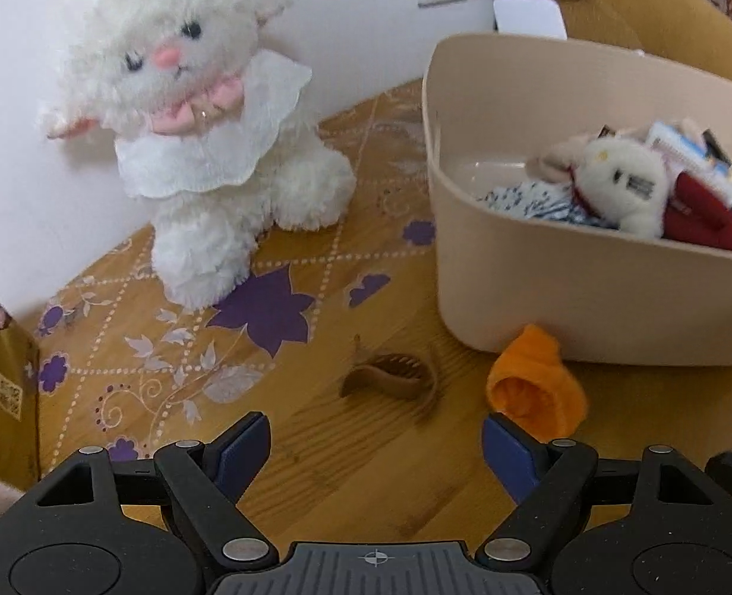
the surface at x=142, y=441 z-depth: 0.228 metres
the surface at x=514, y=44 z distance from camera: 0.252 metres
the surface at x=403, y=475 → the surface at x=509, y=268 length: 0.113 metres
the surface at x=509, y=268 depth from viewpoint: 0.165 metres
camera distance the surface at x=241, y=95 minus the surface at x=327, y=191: -0.061 metres
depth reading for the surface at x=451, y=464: 0.206 metres
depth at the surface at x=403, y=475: 0.206 metres
